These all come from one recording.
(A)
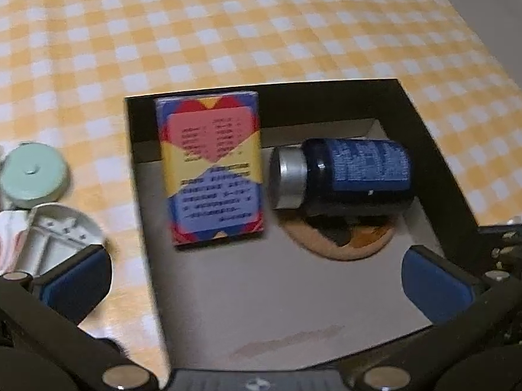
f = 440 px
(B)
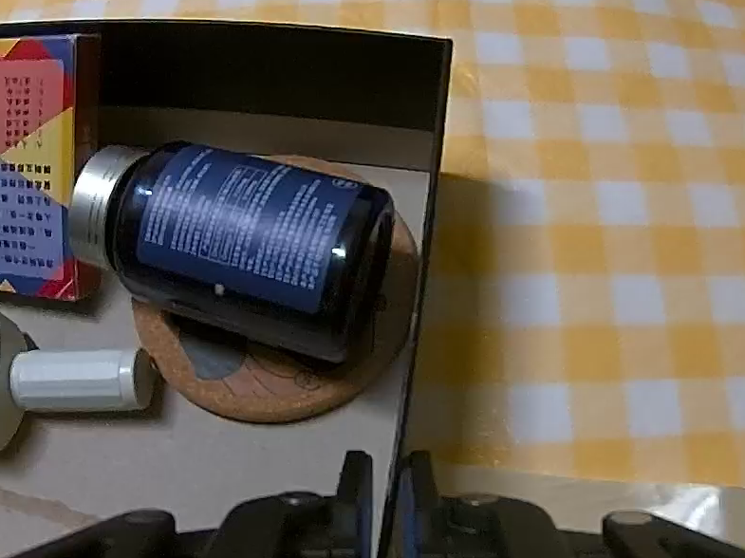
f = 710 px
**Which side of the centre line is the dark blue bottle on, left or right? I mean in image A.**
right

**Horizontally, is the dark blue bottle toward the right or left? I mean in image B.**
left

